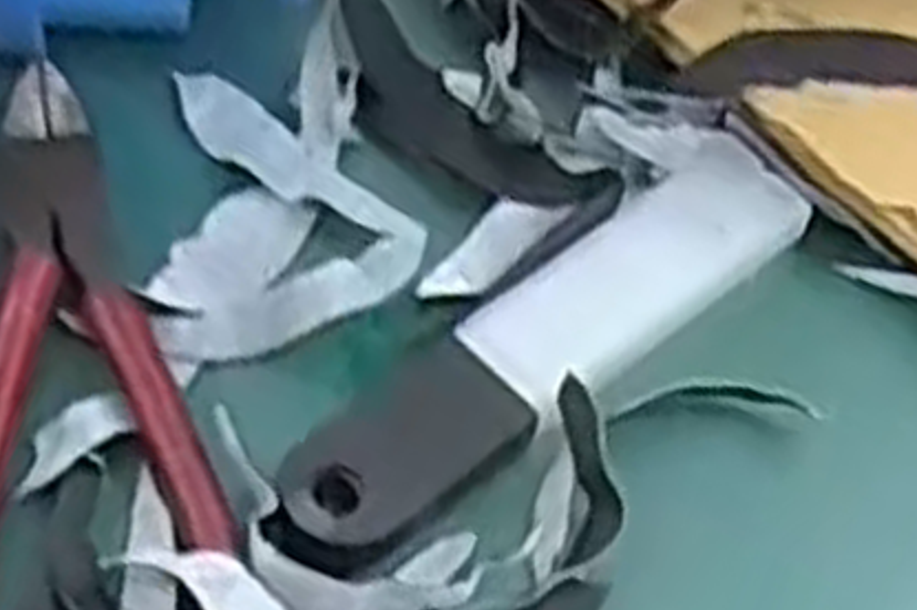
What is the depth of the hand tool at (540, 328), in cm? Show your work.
Edges: (281, 543), (768, 171)
Physical size across the line of sight ≈ 11.9 cm
Size in the image = √((768 − 281)² + (543 − 171)²) = 613 px
Focal length ≈ 1730 px
Depth = focal length × physical size / size in the image = 1730 × 11.9 / 613 = 33.6 cm
